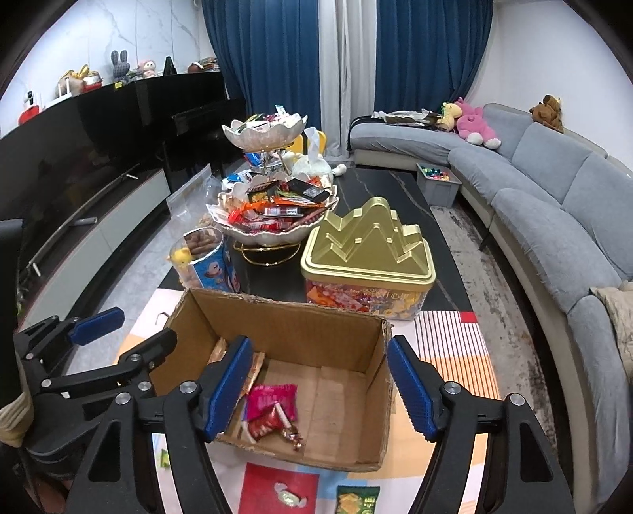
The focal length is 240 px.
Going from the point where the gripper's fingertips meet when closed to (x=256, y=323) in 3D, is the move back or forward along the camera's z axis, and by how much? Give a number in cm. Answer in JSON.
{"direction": "forward", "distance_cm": 15.4}

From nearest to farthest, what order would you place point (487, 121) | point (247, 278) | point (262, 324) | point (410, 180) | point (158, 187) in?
point (262, 324), point (247, 278), point (410, 180), point (158, 187), point (487, 121)

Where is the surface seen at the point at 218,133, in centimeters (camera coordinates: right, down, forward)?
(-82.3, -113.2, 163.2)

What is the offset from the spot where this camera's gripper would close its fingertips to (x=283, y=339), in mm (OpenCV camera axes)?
(-47, 50, 172)

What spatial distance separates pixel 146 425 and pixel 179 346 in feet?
0.677

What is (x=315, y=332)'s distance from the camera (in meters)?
0.274

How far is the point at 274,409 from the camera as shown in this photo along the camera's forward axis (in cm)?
27.2

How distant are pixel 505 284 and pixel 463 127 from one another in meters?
1.555

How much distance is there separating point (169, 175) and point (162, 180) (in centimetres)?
9.1

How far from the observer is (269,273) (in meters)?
0.506

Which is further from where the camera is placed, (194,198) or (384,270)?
(194,198)

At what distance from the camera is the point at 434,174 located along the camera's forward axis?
59.85 inches

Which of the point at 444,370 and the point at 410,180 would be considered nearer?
the point at 444,370

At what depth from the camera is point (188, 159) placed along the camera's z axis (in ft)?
5.323

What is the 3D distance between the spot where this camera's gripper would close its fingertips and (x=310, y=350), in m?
0.192

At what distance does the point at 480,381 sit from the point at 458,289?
20.8 centimetres

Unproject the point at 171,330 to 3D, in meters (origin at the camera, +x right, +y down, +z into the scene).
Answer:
(-0.103, 0.041, 0.144)

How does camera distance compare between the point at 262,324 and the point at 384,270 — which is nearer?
the point at 262,324

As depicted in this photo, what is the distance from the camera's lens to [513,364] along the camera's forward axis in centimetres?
67.4

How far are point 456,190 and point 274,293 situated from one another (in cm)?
150.5

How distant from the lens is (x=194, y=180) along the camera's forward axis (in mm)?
506

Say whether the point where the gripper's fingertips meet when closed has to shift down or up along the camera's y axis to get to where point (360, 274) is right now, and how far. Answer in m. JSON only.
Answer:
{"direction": "up", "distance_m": 0.034}

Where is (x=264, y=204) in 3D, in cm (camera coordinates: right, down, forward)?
(-11.2, -13.6, 46.6)

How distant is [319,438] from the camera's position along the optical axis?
264 millimetres

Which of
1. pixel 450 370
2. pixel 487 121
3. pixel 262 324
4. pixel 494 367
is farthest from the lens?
pixel 487 121

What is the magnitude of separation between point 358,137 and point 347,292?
1621mm

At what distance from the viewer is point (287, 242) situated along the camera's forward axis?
45.2 centimetres
